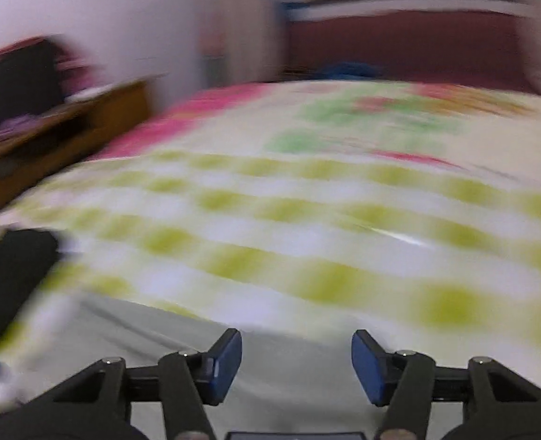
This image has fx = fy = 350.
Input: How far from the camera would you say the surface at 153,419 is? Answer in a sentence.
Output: Along the camera's viewing axis, the surface at 153,419 is 20.5 cm out.
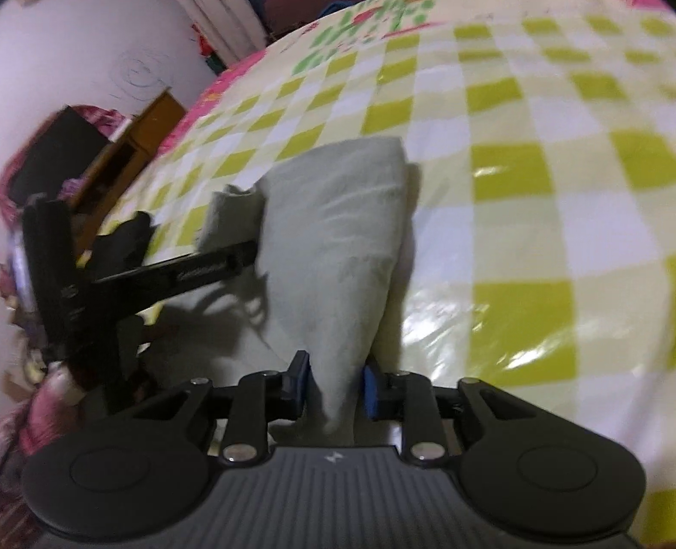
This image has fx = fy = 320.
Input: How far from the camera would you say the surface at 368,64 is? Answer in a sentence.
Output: Along the camera's viewing axis, the surface at 368,64 is 39.4 cm out.
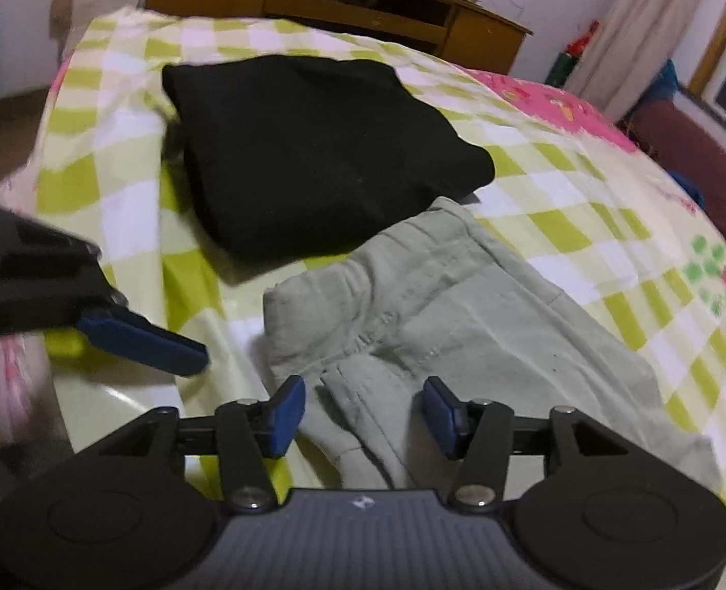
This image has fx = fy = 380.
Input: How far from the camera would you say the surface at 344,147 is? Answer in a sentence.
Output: Along the camera's viewing axis, the surface at 344,147 is 26.2 cm out.
